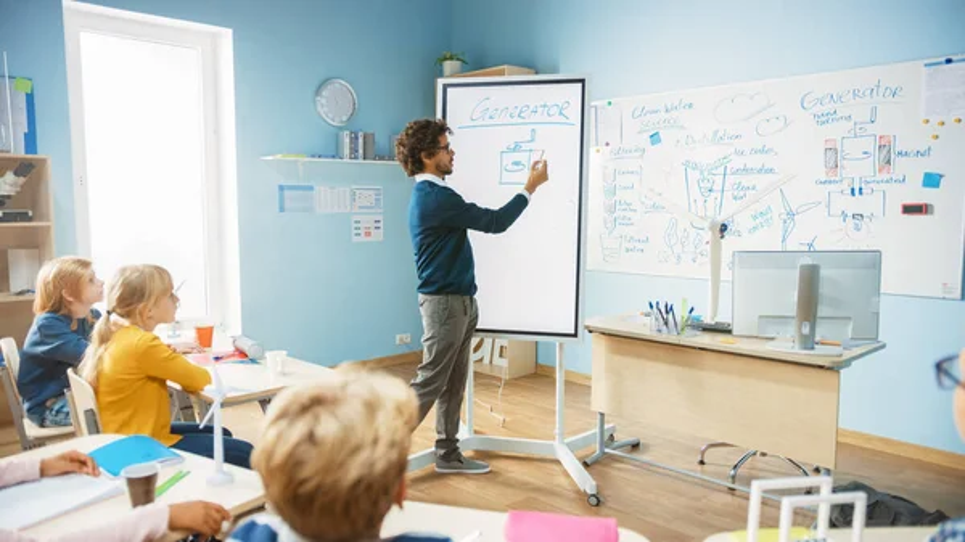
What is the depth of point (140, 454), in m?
1.671
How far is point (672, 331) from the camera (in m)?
3.211
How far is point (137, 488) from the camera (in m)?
1.357
